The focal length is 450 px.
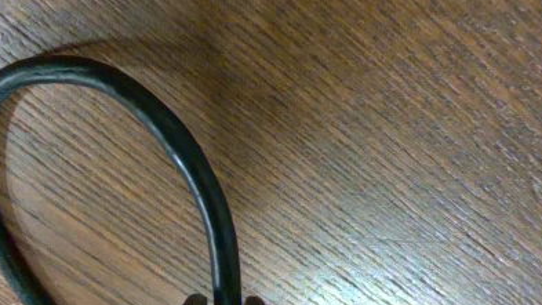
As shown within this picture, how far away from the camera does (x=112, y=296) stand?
12.5cm

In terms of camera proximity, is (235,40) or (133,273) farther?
(133,273)

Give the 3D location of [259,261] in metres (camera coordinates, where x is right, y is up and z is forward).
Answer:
(-0.003, -0.028, 0.114)

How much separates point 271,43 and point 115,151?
0.150ft

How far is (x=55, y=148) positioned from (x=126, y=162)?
18 mm

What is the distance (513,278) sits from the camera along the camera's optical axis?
0.357ft

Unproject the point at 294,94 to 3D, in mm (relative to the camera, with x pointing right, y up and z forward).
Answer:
(5, 12, 96)

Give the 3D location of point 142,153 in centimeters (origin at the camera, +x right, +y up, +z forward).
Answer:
(-3.1, 0.0, 10.5)

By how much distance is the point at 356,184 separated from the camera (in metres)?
0.103

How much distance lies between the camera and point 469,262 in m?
0.108

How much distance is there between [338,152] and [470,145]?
0.027 m

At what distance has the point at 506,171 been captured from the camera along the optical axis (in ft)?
0.324

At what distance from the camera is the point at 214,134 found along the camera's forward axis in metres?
0.101

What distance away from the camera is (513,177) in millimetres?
99

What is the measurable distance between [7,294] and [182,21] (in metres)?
0.101

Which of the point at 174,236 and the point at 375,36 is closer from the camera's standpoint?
the point at 375,36

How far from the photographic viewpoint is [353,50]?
0.091 metres

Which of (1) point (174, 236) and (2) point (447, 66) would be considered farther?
(1) point (174, 236)

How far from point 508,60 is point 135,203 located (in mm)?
88

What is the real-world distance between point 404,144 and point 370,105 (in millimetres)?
12

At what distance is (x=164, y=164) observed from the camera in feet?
0.348
